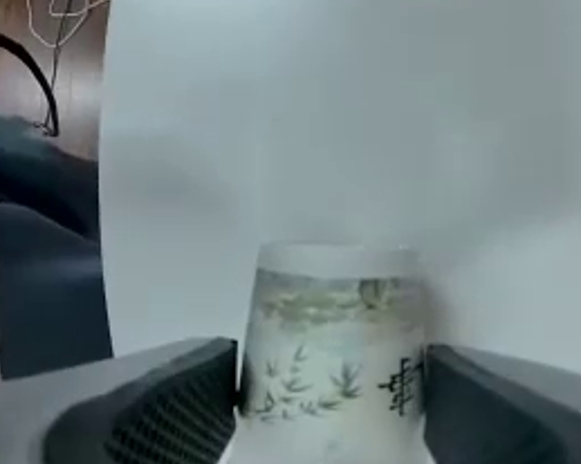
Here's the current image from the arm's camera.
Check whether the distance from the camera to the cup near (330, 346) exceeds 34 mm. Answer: Yes
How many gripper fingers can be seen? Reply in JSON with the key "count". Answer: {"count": 2}
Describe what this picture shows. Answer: A pale cup decorated with dark leaves and a written character sits between two dark gripper fingers over a plain white surface, with dark fabric and a wooden floor visible at the left.
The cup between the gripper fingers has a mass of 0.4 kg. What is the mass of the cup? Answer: 0.4 kg
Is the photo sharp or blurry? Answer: It is rather soft and blurry, with little fine detail.
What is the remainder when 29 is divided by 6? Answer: 5
